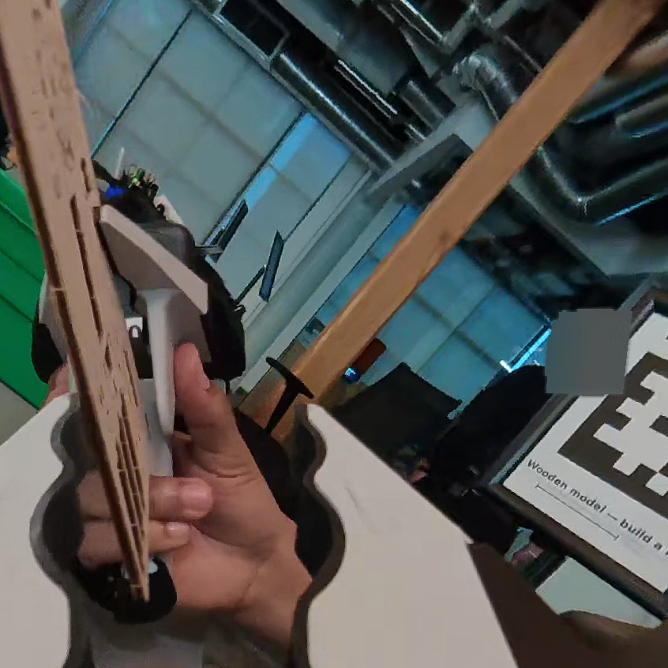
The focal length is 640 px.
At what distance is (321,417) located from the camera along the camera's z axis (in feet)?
0.408

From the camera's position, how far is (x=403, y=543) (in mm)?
91

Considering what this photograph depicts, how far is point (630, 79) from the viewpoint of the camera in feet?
9.888

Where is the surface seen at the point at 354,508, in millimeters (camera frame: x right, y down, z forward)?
(3, 28, 98)

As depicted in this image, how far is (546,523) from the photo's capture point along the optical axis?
77.7 cm

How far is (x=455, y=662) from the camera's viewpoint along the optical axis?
0.072 meters

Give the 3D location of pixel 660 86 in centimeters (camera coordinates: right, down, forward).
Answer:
(118.6, -87.1, 303.1)

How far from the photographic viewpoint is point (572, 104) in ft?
9.811

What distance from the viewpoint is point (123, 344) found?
185mm

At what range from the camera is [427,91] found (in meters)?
5.446

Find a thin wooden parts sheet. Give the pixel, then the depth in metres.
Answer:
(35, 49), 0.124 metres
